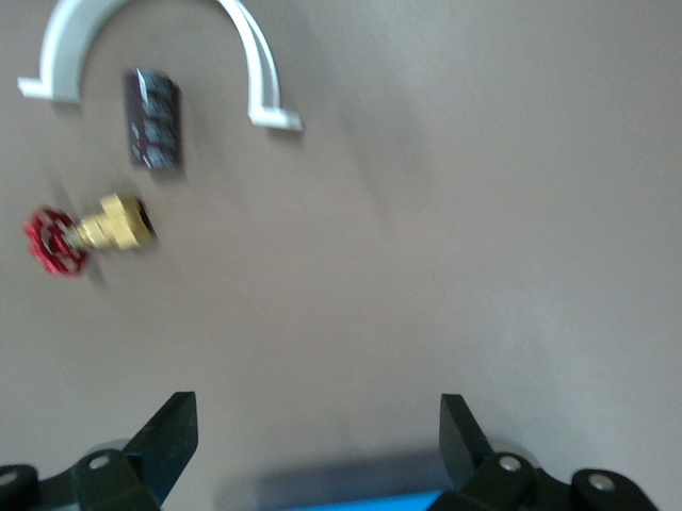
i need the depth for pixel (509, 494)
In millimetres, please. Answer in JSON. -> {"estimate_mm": 92}
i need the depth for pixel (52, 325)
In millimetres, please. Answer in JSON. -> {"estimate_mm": 350}
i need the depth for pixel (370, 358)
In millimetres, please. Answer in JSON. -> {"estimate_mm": 301}
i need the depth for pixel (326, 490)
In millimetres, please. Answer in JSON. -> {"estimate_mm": 331}
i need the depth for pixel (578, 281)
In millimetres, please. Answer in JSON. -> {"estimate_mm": 263}
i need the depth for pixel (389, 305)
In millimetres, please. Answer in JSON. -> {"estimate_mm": 290}
